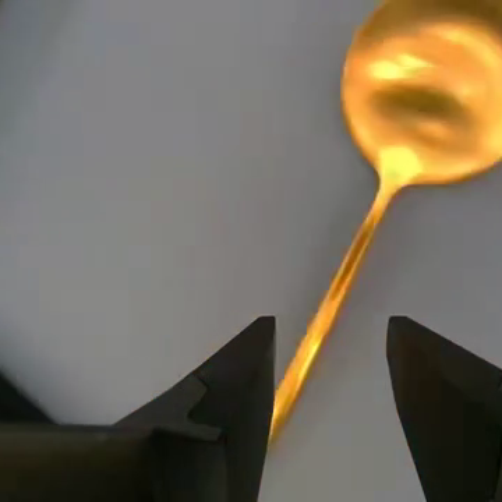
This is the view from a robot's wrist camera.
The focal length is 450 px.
The horizontal and vertical correction to target the gold spoon at 446,69 is 0.03 m right and 0.06 m up.
Judging by eye, the yellow handle at 326,315 is 0.16 m from the camera.
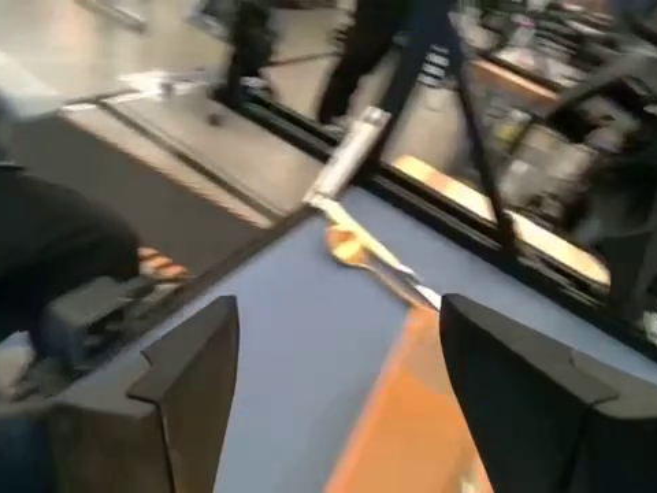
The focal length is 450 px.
Judging by eye, the gold spoon at 345,245 is 0.48 m from the camera.
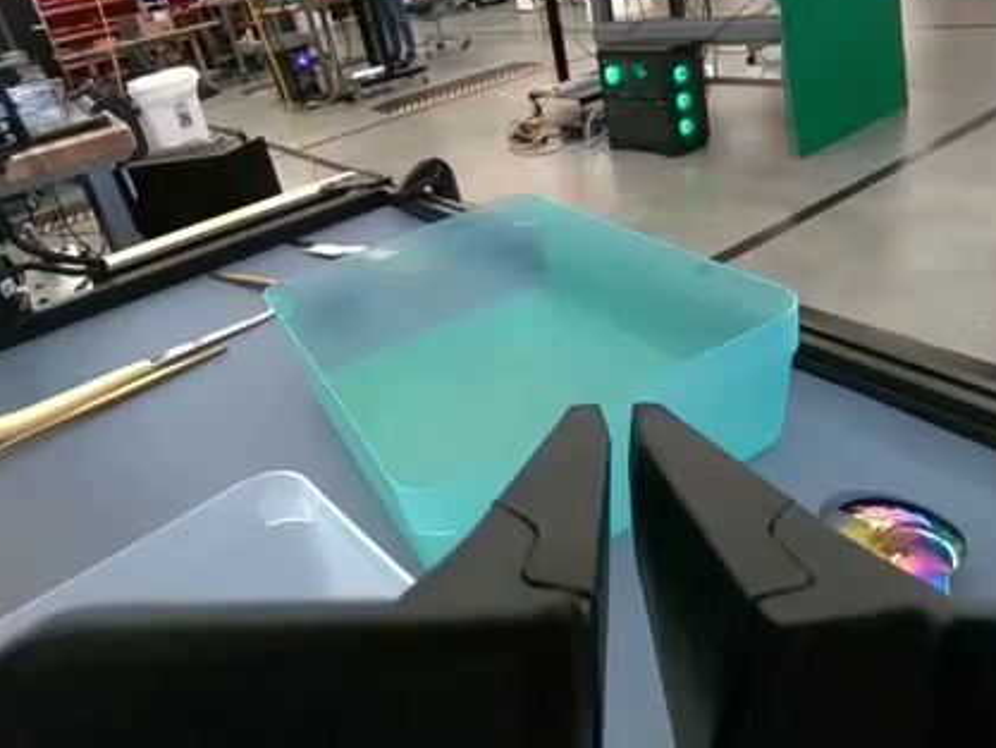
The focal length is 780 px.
Judging by eye, the teal tray at 519,314 is 0.51 m from the camera.
